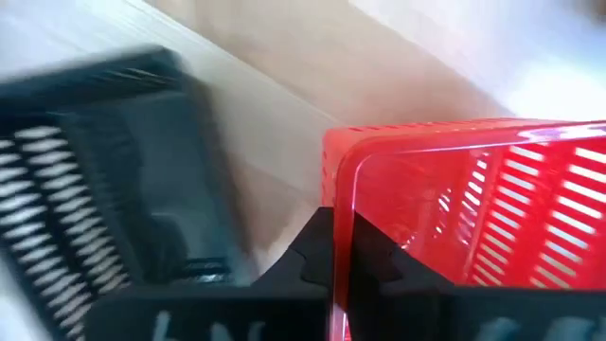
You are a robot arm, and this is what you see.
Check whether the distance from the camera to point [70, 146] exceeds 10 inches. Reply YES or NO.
NO.
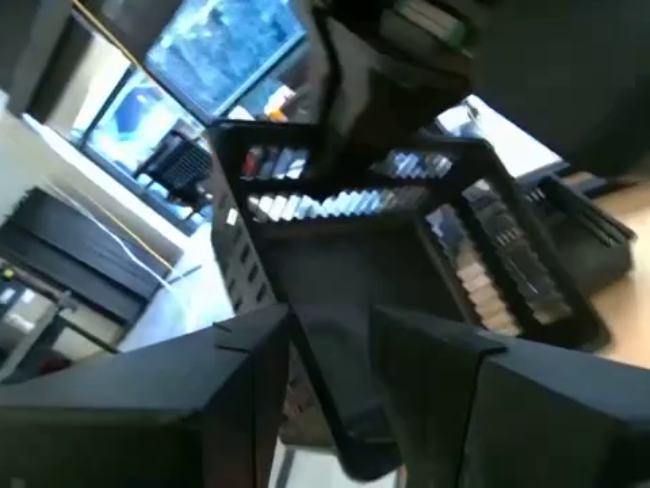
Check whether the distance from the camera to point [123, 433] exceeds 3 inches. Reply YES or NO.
NO.
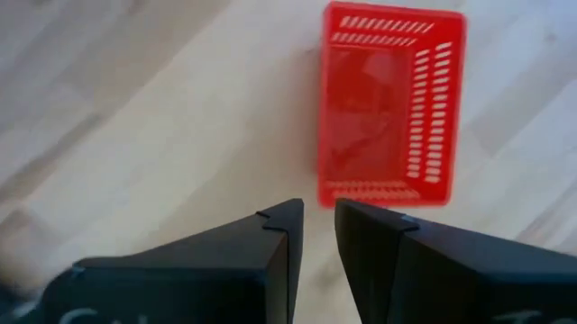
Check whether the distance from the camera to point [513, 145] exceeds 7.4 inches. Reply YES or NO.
YES.
